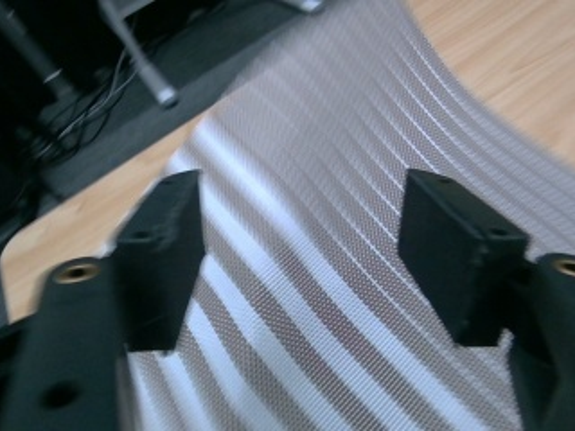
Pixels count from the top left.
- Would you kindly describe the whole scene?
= A black two-jaw gripper is open above a woven, striped cloth or mat in grey-brown and white, which lies over a light wood-look tabletop. Beyond the table's edge there is a dark floor with some cables and grey metal legs. Parts of the image are blurry.
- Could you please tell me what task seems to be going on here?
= The gripper seems to be handling or reaching for a striped piece of fabric on a table.
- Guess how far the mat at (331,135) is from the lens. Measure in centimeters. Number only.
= 31.6
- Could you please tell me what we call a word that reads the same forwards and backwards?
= A palindrome.
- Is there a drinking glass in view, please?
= No, there isn't.
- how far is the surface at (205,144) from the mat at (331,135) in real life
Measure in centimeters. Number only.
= 11.4
